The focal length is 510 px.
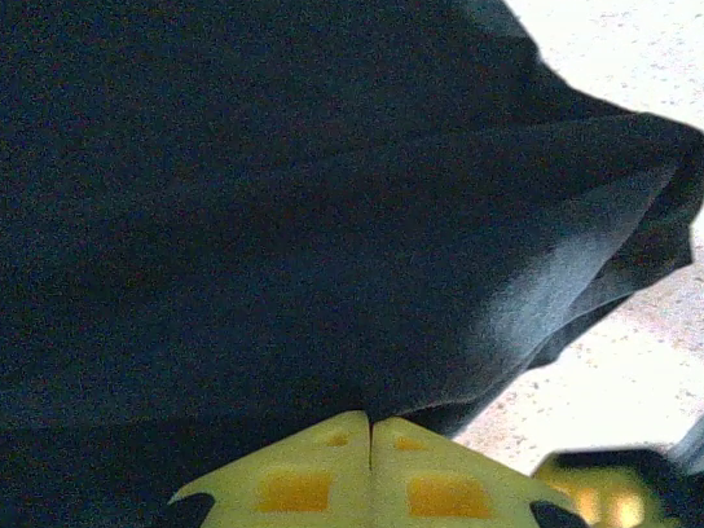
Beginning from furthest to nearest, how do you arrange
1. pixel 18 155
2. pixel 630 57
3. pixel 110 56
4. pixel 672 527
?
pixel 630 57
pixel 110 56
pixel 18 155
pixel 672 527

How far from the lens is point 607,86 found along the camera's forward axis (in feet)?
1.012

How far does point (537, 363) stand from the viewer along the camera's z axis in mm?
270

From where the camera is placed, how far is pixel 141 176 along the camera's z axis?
22.7 centimetres

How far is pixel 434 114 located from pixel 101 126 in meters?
0.164

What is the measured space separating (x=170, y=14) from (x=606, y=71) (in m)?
0.258

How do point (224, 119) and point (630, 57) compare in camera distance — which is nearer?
point (224, 119)

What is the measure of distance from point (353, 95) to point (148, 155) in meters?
0.107

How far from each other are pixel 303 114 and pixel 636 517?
0.698ft

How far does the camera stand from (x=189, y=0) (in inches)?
10.02

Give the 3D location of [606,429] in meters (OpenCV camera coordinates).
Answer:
(0.140, 0.091, 0.274)

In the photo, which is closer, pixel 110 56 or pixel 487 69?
pixel 110 56

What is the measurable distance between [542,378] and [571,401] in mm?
21

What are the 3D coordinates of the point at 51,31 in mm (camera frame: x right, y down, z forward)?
(-141, -109, 236)

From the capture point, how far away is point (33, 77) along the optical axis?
0.230 meters

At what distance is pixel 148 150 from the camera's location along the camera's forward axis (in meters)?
0.232

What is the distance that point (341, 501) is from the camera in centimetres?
6.4

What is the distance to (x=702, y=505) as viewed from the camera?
0.126 meters

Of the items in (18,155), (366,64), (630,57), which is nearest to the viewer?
(18,155)

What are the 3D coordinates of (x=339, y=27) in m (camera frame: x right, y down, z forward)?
(-0.007, -0.128, 0.271)

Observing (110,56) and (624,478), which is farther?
(110,56)

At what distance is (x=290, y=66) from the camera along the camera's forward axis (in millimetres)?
260

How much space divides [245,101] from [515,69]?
0.511 feet
